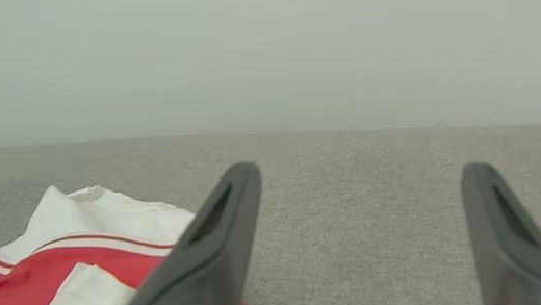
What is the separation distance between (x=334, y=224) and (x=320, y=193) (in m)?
0.044

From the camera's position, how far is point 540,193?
341mm

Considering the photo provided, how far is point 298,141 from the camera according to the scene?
0.486 m

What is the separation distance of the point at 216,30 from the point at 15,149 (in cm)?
26.4

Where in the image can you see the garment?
[1, 299]

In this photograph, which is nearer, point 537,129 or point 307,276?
point 307,276

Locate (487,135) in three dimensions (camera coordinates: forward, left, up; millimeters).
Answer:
(434, -194, 15)

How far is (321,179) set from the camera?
0.408 metres

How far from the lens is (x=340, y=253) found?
0.325 m

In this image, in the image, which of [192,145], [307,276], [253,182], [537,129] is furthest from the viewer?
[192,145]

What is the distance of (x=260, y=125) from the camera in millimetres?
707

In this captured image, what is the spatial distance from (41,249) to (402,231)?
8.85 inches

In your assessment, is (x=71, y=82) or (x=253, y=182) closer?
(x=253, y=182)

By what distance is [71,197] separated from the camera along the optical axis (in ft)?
1.375

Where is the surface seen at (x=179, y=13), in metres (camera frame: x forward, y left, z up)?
(0.657, 0.111, 0.174)

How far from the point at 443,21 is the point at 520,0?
0.090m

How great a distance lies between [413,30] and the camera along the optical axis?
1.938 ft

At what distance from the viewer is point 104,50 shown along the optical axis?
2.332ft
